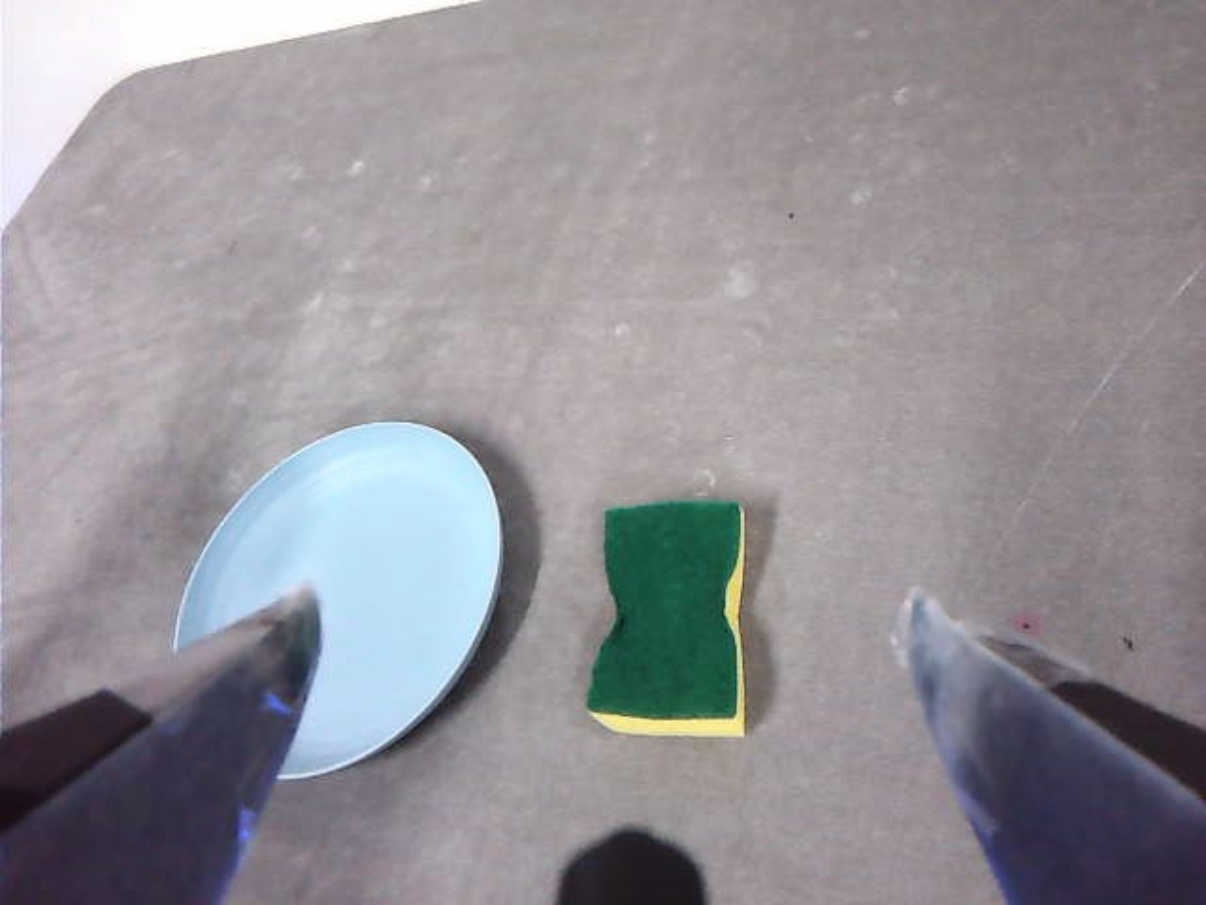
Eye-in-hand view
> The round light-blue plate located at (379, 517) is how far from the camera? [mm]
493 mm
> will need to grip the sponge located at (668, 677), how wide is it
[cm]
5.5 cm
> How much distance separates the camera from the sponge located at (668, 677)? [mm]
359 mm
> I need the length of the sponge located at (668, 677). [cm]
10.1 cm
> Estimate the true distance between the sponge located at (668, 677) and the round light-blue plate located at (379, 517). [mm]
216 mm
